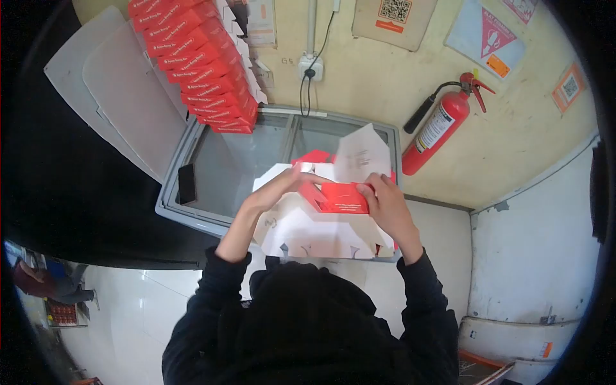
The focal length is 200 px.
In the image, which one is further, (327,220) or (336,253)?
(327,220)

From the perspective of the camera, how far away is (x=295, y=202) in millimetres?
567

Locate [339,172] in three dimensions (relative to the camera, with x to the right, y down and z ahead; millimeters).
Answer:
(102, -52, 558)

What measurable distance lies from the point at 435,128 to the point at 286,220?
633 millimetres

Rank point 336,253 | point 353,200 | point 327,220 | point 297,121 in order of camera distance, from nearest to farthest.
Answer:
1. point 353,200
2. point 336,253
3. point 327,220
4. point 297,121

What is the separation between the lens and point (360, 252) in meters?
0.505

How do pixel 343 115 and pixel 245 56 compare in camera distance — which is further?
pixel 343 115

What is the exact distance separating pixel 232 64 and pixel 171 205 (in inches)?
21.34

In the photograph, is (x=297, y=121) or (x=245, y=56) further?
(x=297, y=121)

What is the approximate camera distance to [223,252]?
0.330 meters

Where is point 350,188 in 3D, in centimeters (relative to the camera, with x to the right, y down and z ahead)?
(8.7, -0.6, 35.9)

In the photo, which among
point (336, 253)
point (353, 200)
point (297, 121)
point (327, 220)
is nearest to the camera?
point (353, 200)

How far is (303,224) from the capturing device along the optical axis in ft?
1.783

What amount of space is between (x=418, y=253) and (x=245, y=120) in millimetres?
666

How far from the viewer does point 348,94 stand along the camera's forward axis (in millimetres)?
681

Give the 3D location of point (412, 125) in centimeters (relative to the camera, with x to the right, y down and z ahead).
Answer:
(44.4, -26.9, 69.2)

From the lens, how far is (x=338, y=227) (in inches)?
21.36

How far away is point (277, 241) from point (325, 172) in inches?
9.87

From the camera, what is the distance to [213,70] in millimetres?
452

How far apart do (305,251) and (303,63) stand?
0.571m

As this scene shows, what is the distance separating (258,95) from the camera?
67.3 centimetres

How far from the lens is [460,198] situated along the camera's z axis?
118.5 centimetres

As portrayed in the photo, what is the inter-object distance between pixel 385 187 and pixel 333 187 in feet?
0.307
